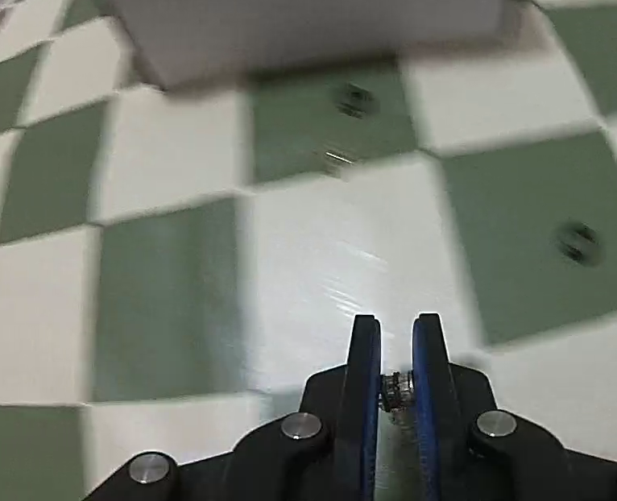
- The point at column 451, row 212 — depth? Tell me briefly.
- Depth: 6.9 in.
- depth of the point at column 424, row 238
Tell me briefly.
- I'd estimate 6.8 in.
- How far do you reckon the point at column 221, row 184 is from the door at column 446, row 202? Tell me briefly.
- I can't find the door in this picture.
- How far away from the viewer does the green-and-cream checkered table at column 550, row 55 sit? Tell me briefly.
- Maybe 7.5 in.
